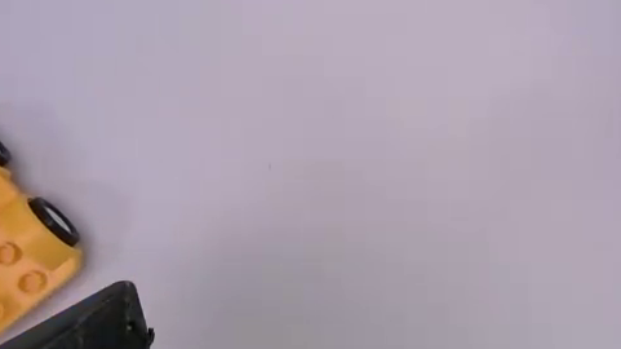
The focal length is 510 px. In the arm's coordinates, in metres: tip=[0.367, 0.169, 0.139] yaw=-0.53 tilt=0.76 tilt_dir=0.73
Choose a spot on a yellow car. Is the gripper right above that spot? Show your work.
Yellow car: pixel (26, 243)
Going straight down, the gripper lands at: (296, 280)
Offset right in the image: about -0.115 m
Offset up in the image: about 0.016 m
Image right, in the arm's axes = (cos(yaw), sin(yaw)) = (cos(-0.53), sin(-0.53)) = (0.863, -0.506)
Image up, in the arm's axes = (-sin(yaw), cos(yaw)) = (0.506, 0.863)
Move = offset right * image right + offset up * image up = -0.115 * (0.863, -0.506) + 0.016 * (0.506, 0.863) = (-0.091, 0.072) m
New position = tip + move = (0.367, 0.169) + (-0.091, 0.072) = (0.276, 0.241) m
Length of the move = sqrt((-0.091)^2 + 0.072^2) = 0.116 m
Lined up (within 0.02 m)? 0.116 >= 0.02, so no
